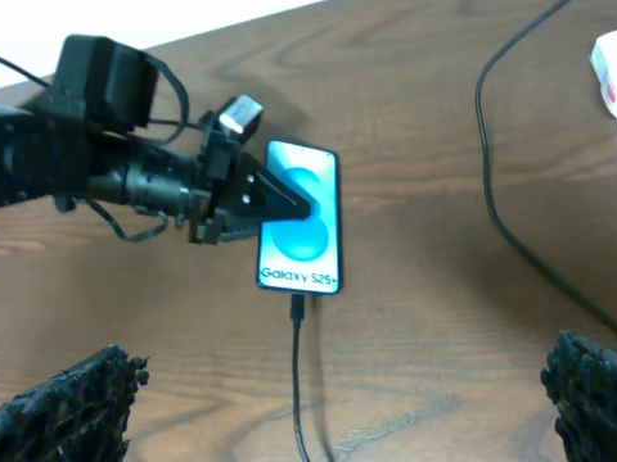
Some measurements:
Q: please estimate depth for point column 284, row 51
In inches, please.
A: The depth is 21.9 inches.
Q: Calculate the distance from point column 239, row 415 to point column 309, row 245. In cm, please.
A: Around 15.7 centimetres.
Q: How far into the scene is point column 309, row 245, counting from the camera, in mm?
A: It's roughly 380 millimetres from the lens.
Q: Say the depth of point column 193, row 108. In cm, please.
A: I'd estimate 56.3 centimetres.
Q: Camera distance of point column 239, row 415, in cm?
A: It's about 35.9 centimetres away.
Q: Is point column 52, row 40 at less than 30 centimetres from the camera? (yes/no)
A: No
